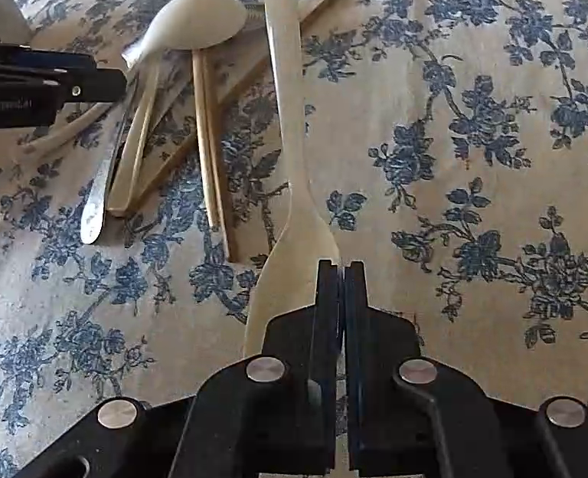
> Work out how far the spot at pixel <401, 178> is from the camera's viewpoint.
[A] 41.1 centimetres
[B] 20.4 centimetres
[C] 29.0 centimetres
[B] 20.4 centimetres
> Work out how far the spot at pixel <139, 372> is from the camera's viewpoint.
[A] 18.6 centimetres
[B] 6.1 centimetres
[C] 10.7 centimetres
[A] 18.6 centimetres
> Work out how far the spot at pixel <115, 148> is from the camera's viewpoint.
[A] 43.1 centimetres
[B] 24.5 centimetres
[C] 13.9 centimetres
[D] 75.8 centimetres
[B] 24.5 centimetres
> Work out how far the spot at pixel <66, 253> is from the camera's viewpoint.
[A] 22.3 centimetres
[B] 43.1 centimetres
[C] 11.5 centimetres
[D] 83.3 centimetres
[A] 22.3 centimetres
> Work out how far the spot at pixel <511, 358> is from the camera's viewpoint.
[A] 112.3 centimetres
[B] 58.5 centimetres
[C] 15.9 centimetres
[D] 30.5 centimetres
[C] 15.9 centimetres
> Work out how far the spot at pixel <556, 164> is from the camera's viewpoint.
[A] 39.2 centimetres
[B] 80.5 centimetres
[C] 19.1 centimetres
[C] 19.1 centimetres
